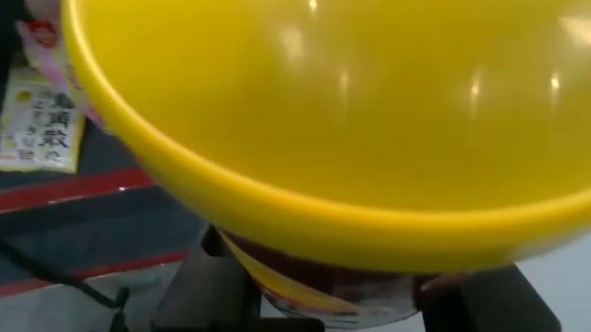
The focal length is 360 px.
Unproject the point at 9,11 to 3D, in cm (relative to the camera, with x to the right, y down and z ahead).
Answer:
(-50.1, -27.1, 63.6)

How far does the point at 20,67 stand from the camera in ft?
2.20

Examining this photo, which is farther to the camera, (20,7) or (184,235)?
(184,235)

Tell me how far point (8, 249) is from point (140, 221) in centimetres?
33.5

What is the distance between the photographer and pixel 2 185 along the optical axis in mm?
601

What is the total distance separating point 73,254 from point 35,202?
1.318 ft

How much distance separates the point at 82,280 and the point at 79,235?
127mm

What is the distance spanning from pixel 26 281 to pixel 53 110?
22.76 inches

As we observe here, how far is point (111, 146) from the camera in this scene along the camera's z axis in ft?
2.07

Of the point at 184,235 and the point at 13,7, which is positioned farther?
the point at 184,235

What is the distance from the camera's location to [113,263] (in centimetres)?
95.5

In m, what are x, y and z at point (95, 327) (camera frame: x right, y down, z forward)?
(-0.532, 0.428, 0.967)

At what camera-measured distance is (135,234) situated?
977 mm

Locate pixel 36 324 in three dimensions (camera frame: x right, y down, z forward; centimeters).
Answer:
(-67.8, 41.7, 95.9)

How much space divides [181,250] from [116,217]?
201 millimetres

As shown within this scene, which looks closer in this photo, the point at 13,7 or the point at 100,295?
the point at 13,7

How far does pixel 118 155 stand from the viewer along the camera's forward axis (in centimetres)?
62.6

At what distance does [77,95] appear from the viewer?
0.56 metres

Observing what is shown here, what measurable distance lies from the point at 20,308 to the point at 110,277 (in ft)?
0.73

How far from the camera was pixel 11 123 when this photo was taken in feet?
2.02

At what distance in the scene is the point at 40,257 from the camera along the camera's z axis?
0.95 meters
